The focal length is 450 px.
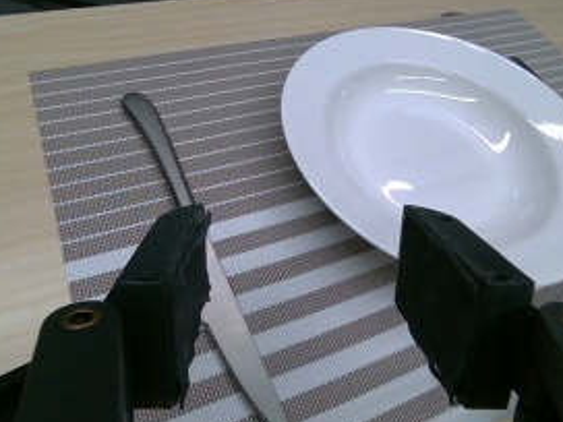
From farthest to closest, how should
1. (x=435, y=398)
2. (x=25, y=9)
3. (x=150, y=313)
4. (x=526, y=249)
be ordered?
(x=25, y=9)
(x=526, y=249)
(x=435, y=398)
(x=150, y=313)

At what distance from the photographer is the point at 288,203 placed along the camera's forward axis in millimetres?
268

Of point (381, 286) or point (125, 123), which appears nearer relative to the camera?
point (381, 286)

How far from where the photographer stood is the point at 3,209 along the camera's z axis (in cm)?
23.2

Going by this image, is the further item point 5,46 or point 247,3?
point 247,3

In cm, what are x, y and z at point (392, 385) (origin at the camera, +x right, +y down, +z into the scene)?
(5.4, 8.5, 21.8)

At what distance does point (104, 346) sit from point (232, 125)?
246 mm

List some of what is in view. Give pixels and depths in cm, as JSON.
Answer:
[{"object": "knife", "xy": [228, 325], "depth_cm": 21.8}]

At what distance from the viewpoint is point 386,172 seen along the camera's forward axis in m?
0.28

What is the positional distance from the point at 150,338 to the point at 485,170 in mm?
283

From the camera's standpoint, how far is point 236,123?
0.979 ft

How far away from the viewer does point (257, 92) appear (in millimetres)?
319

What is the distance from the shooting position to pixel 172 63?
32.2 centimetres

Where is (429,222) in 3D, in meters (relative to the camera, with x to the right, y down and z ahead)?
(0.030, 0.002, 0.093)

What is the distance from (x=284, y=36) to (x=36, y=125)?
20.1 cm

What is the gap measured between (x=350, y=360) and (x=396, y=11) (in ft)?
1.09

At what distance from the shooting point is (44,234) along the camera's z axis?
0.751ft

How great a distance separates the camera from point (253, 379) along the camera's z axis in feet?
0.67
